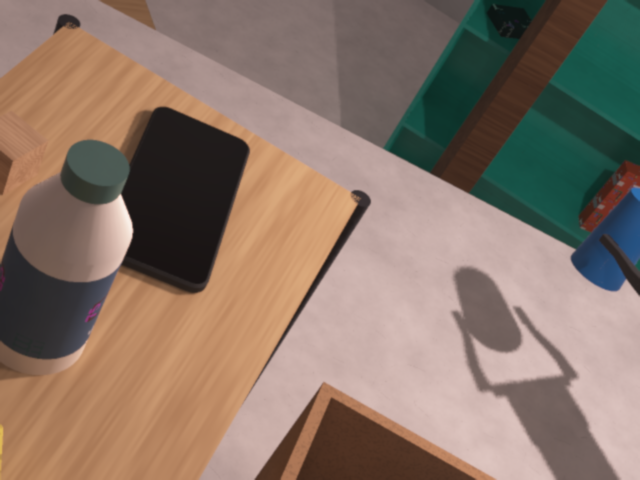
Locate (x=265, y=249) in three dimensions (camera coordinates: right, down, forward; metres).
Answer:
(-0.036, 0.006, 0.725)

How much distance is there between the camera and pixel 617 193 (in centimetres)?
227.5

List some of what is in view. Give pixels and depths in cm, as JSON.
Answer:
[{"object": "phone", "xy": [181, 197], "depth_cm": 71.3}]

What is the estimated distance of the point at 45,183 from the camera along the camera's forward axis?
0.534 metres

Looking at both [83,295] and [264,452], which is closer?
[83,295]

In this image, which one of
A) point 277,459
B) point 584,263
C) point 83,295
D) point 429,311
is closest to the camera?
point 83,295

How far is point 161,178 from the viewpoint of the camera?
2.353 ft

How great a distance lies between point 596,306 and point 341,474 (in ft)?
2.146

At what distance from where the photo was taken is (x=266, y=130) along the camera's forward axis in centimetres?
146.7

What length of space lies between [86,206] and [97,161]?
0.022m

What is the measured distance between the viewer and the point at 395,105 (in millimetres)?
2882

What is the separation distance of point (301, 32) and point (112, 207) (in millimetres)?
2460

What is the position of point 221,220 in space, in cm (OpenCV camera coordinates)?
(-6.4, -1.3, 71.4)

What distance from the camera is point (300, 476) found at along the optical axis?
0.989 m

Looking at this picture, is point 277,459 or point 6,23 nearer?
point 277,459

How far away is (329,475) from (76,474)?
17.45 inches

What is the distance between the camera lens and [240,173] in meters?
0.752

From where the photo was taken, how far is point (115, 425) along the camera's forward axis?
1.938 ft
